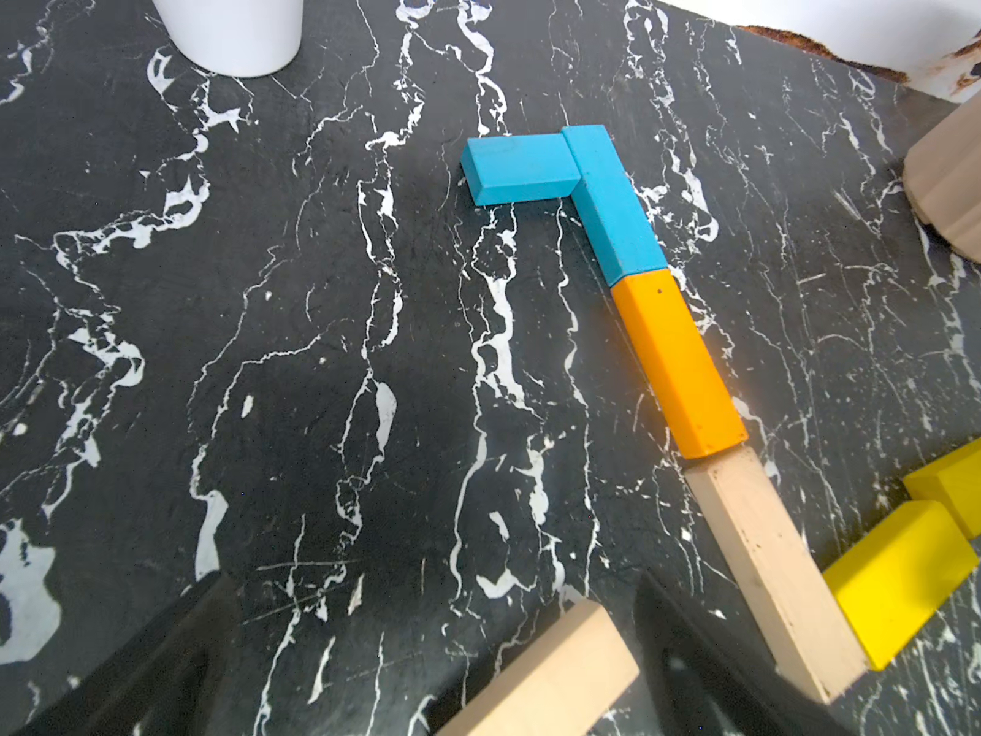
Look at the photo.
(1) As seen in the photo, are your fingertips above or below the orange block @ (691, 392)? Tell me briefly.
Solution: The fingertips appear below the orange block @ (691, 392) in the photo.
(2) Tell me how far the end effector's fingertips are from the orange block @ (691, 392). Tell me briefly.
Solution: Roughly 15.5 centimetres.
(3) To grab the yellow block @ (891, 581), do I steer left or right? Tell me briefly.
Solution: Looks like right.
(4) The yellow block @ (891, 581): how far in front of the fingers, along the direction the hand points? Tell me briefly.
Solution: 5.6 centimetres.
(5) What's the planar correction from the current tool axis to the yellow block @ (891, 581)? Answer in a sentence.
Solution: You'd move 19.7 centimetres right and 7.4 centimetres down.
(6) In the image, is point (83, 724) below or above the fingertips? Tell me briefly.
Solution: Point (83, 724) appears below the fingertips in the image.
